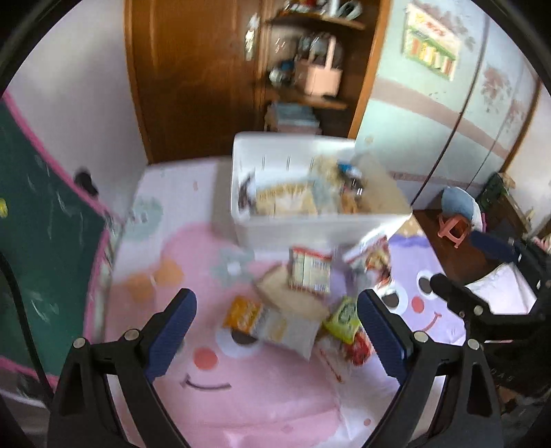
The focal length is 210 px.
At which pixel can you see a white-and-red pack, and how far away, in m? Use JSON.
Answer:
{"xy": [310, 271], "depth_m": 0.316}

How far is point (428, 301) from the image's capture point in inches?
12.27

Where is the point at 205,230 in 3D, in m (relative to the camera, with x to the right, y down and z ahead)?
(-0.124, -0.007, 0.371)

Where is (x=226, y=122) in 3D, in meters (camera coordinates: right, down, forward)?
(-0.337, -0.791, 1.335)

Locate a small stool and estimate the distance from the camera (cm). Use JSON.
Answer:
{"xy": [455, 231], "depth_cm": 130.9}

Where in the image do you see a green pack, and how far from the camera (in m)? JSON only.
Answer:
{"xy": [343, 315], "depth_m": 0.271}

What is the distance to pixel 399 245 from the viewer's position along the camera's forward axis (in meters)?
0.39

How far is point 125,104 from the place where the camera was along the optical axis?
912mm

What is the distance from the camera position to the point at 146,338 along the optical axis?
0.213 ft

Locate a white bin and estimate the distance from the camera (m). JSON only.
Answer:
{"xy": [324, 227], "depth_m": 0.312}

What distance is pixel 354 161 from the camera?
489 millimetres

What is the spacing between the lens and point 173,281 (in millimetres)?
305

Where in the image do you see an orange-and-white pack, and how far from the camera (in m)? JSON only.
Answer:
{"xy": [262, 321], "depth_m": 0.262}

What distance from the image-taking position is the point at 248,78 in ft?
3.59

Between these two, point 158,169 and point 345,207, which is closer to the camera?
point 345,207

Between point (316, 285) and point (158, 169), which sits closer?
point (316, 285)

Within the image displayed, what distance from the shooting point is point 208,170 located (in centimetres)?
47.5

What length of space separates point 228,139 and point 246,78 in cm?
48.8

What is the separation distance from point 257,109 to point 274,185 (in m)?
1.19

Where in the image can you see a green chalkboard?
(41, 221)

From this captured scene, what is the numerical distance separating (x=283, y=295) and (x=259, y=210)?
155mm

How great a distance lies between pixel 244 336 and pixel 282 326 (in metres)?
0.06
